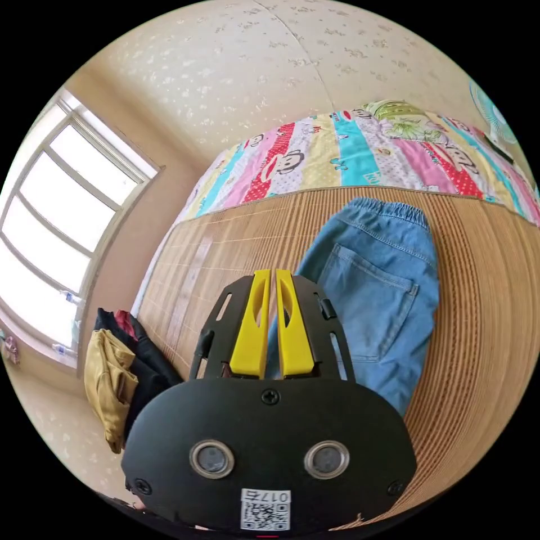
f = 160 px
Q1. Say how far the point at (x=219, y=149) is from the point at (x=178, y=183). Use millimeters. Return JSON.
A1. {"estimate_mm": 506}

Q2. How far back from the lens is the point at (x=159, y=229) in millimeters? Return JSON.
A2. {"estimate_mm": 1148}

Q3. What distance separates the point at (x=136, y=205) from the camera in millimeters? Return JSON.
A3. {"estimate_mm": 970}

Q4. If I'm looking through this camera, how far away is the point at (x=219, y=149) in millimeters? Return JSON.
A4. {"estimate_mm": 1087}

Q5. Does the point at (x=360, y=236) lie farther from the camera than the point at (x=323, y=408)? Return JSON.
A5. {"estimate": true}

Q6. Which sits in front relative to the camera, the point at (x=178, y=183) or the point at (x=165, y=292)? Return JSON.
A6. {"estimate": "point at (x=165, y=292)"}

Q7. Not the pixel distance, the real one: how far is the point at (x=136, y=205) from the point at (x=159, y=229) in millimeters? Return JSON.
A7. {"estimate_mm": 309}

